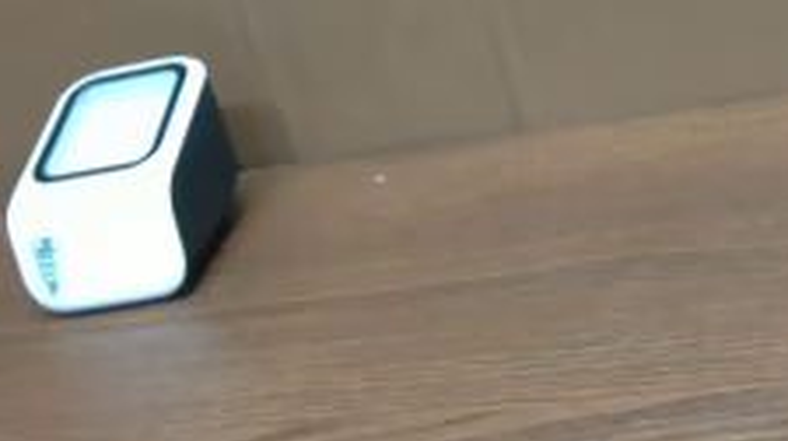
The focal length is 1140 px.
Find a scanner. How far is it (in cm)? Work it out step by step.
Location: (120, 187)
Opposite edges: (10, 216), (237, 159)
Span in pixels = sqrt((237 - 10)^2 + (216 - 159)^2) = 234 px
Real span ≈ 12.0 cm
Depth = focal length * real span / span in pixels = 1140 * 12.0 / 234 = 58.5 cm
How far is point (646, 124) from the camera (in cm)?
62.5
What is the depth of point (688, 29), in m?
0.612
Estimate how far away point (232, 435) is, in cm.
44.9
